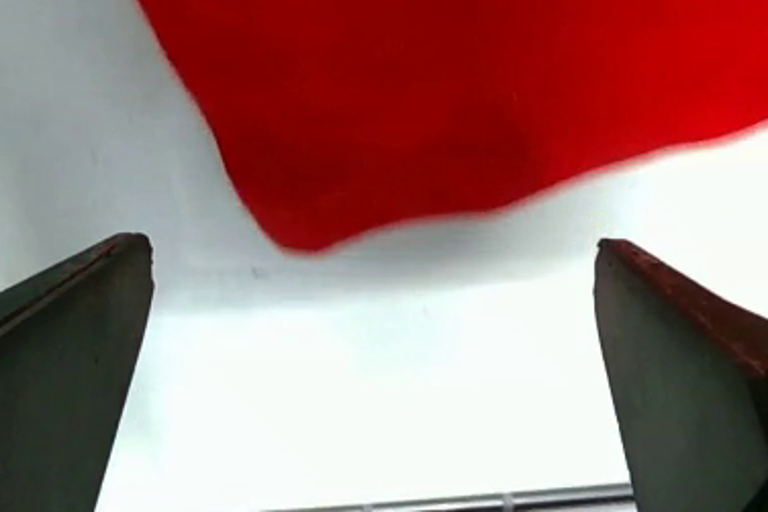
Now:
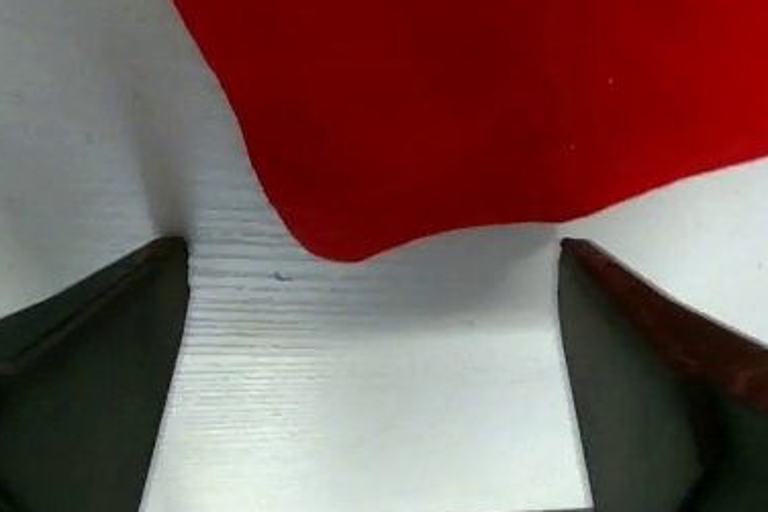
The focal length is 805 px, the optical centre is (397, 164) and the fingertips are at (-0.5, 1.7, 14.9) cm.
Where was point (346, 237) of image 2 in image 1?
[309, 232]
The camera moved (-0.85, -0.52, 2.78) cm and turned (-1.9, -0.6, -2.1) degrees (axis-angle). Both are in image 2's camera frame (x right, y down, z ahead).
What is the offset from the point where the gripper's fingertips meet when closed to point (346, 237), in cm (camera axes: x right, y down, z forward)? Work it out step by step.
Same point in image 1: (309, 232)
Lens distortion: small
Without the rotation = (309, 232) rotated by (1.9, 0.6, 2.1) degrees = (316, 202)
Disparity in y = 202 - 237 = -35 px
Pixels from centre = 202 - 164 = 38 px
Depth = (focal length * move down - pixels from centre * move ahead) / disparity = (805 * (-0.52) - 38 * 2.78) / (-35) = (-418.6 - 105.64) / (-35) = -524.24 / (-35) = 15.0 cm
Right of the camera = (x - centre x) * depth / focal length = (346 - 397) * 15.0 / 805 = -1.0 cm
Down from the camera = (y - centre y) * depth / focal length = (237 - 164) * 15.0 / 805 = 1.4 cm
Offset = (right, down, depth) - fingertips = (-1.0, 1.4, 15.0) - (-0.5, 1.7, 14.9) = (-0.5, -0.3, 0.1) cm
Is that point where the fingertips would close? yes
